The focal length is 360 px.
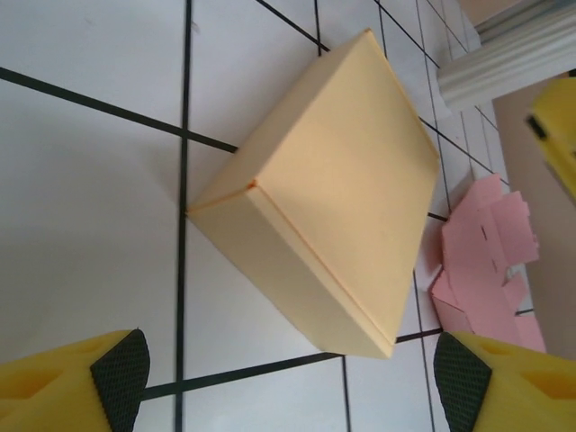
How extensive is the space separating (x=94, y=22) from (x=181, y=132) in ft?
0.16

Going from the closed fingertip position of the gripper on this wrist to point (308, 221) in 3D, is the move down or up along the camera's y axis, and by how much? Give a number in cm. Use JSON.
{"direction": "up", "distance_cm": 3.3}

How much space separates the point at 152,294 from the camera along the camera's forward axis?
0.13m

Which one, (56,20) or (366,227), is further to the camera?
(366,227)

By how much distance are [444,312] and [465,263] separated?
0.10 m

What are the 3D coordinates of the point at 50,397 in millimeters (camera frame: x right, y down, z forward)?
(-40, 30, 60)

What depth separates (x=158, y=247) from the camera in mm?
134

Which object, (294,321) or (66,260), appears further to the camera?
(294,321)

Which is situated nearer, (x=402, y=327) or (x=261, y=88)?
(x=261, y=88)

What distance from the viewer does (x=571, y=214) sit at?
0.57 metres

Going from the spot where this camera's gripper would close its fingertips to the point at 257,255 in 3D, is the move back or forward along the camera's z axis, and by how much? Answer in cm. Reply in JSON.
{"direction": "forward", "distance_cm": 4.9}

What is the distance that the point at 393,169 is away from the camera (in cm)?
19.5

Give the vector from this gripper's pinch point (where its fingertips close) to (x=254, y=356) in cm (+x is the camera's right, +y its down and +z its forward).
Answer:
(-1.5, 2.6, 6.1)

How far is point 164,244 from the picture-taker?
0.14m

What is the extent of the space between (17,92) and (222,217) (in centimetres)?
7.6

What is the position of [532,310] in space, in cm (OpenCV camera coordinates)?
(37.4, 14.1, 53.5)

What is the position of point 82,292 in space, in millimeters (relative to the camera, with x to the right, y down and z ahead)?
(-65, 24, 112)

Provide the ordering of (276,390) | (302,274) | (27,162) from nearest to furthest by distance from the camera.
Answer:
(27,162) < (302,274) < (276,390)

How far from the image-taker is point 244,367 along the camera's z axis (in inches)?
5.90

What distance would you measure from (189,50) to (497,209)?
1.413ft

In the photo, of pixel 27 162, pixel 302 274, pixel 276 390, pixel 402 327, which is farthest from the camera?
pixel 402 327

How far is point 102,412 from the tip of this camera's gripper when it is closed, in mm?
45

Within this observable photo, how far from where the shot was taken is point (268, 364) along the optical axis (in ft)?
0.52

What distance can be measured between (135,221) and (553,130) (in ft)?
0.57

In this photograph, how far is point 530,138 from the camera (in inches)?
24.33

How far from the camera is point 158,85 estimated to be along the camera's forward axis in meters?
0.15

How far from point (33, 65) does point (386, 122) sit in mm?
162
